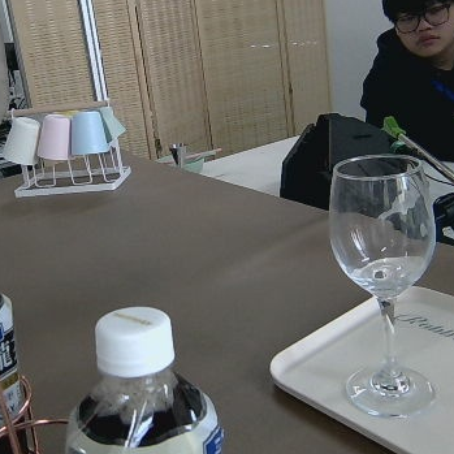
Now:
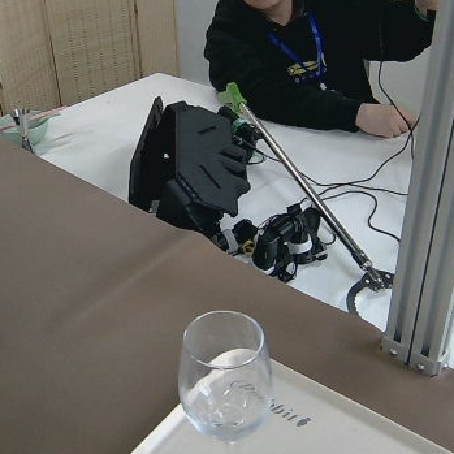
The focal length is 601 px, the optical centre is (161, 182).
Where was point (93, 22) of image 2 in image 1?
[248, 100]
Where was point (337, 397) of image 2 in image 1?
out of view
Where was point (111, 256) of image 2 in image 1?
[261, 230]
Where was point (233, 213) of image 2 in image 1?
hidden
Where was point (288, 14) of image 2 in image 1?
[452, 62]
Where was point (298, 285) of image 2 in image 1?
out of view
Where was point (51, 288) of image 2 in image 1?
[201, 250]
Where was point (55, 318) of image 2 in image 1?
[204, 269]
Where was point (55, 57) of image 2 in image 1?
[212, 131]
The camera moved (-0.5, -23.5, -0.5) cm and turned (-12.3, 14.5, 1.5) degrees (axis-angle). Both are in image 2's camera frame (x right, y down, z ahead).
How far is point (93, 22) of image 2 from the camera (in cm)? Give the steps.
Same point in image 1: (248, 100)
Lens distortion: small
With the camera's turn undone = (248, 100) rotated by (12.3, -14.5, -1.5) degrees = (91, -38)
Shift in y = -38 - 22 = -60 px
Pixels from centre = -38 - 182 = -220 px
Depth = (focal length * move down - pixels from centre * move ahead) / shift = (601 * (-23.5) - (-220) * (-0.5)) / (-60) = (-14123.5 - 110) / (-60) = -14233.5 / (-60) = 237.2 cm
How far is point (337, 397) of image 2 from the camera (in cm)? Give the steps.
Same point in image 1: out of view, so can't triangulate
Depth by eye ~ 64.0 cm
